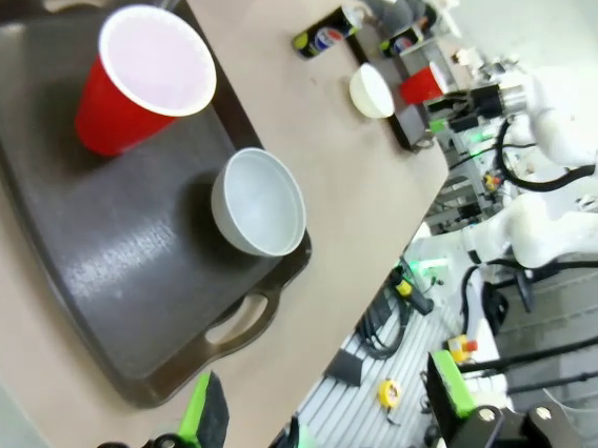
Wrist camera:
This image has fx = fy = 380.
- If I'm looking through this camera, how far away is the cup seen at [145, 76]? Reply in plain English.
- Estimated at 0.296 m.
- Need depth of the can seen at [326, 38] from the camera. Reply in plain English.
- Depth: 0.583 m.
- Compare the depth of point [455, 303] and point [114, 263]. Which is farther? Reply in plain English.
- Point [455, 303], I'd say.
